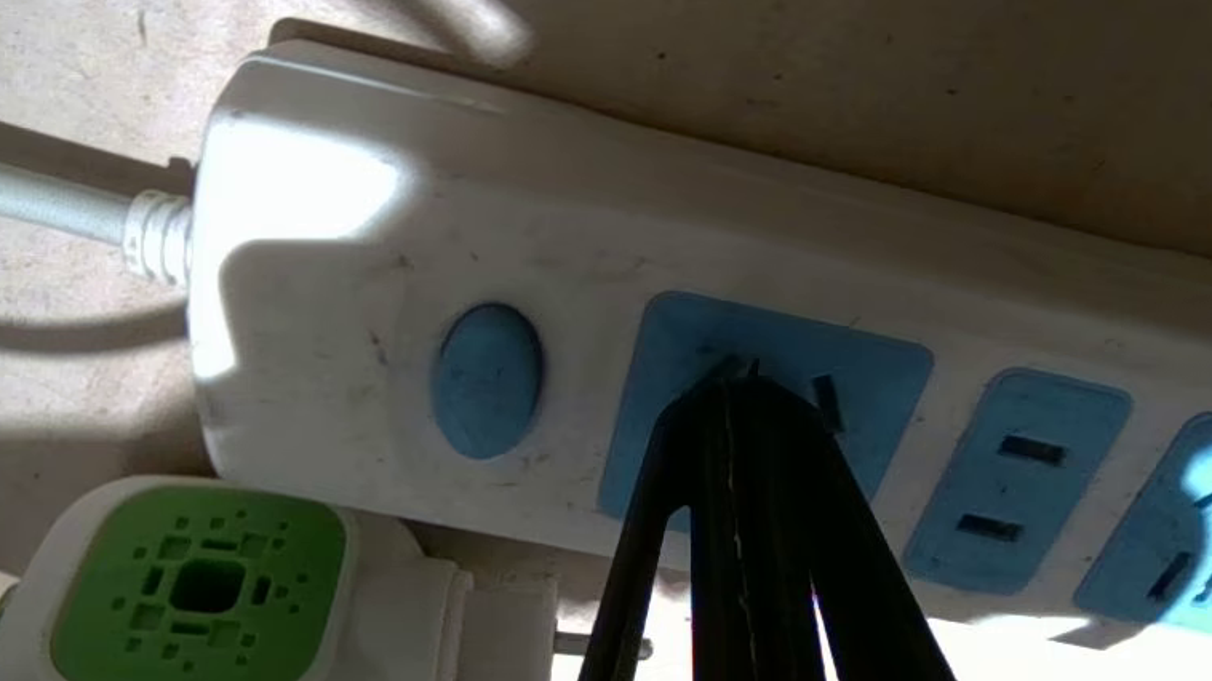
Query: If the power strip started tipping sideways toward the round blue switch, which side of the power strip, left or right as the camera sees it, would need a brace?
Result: Left.
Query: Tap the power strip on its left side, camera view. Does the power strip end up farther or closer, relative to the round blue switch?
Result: Farther.
